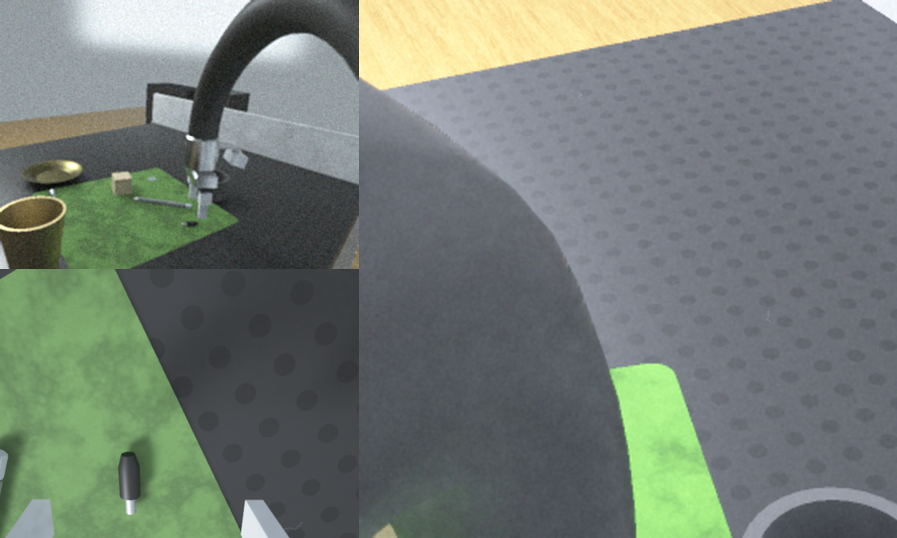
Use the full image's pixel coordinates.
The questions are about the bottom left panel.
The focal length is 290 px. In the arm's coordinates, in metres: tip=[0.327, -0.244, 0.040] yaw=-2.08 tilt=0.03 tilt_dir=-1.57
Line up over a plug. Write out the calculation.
Plug: pixel (129, 480)
Going straight down, the gripper lands at: (145, 464)
Gap right in the image: about -0.008 m
Gap up in the image: about -0.004 m
Image right, in the arm's axes = (cos(yaw), sin(yaw)) = (cos(-2.08), sin(-2.08)) = (-0.487, -0.873)
Image up, in the arm's axes = (-sin(yaw), cos(yaw)) = (0.873, -0.487)
Move = gap right * image right + gap up * image up = -0.008 * (-0.487, -0.873) + (-0.004) * (0.873, -0.487) = (0.000, 0.009) m
New position = tip + move = (0.327, -0.244) + (0.000, 0.009) = (0.327, -0.235) m
Length of the move = sqrt(0.000^2 + 0.009^2) = 0.009 m
Lined up already (within 0.02 m)? 0.009 < 0.02, so yes
